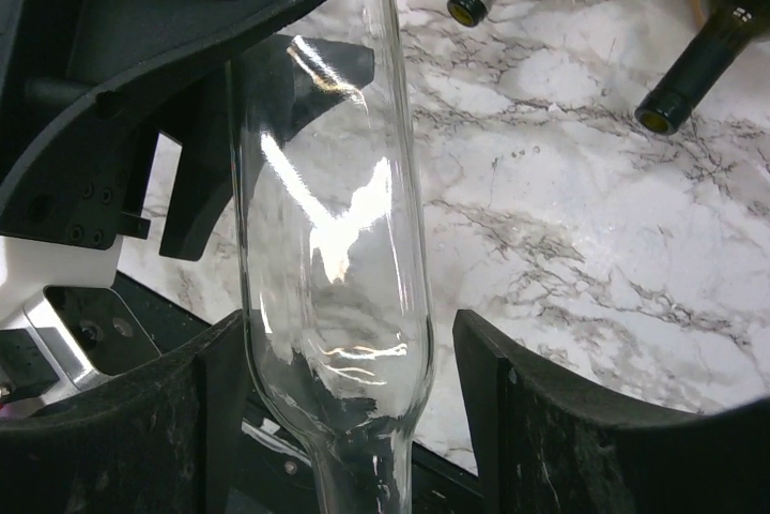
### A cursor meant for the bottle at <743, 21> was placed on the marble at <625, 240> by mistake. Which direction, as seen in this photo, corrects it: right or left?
Right

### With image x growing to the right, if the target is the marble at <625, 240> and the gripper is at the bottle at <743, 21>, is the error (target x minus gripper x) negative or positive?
Negative

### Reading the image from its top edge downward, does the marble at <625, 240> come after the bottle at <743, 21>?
Yes

